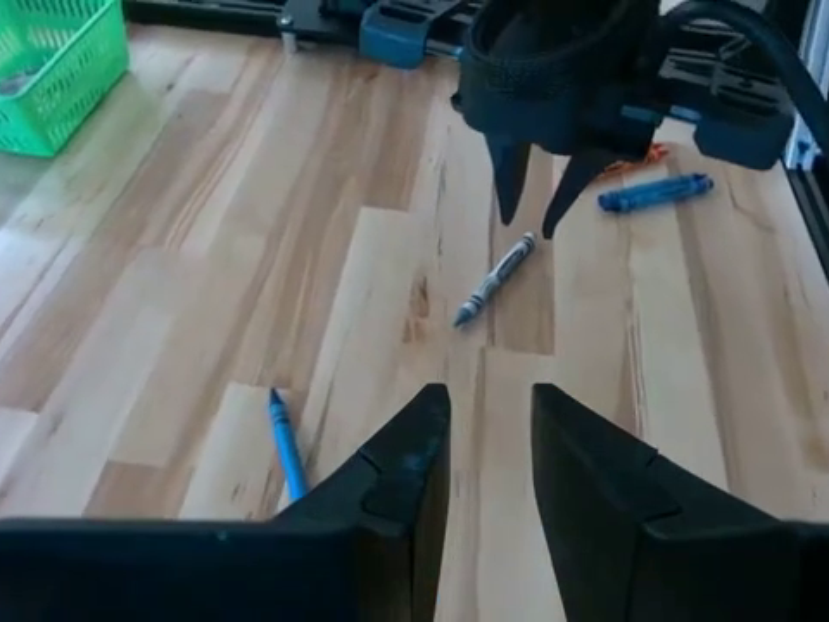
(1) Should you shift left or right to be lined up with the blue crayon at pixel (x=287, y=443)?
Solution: Pretty sure it's left.
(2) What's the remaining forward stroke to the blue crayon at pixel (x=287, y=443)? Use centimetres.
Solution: 14.2 centimetres forward.
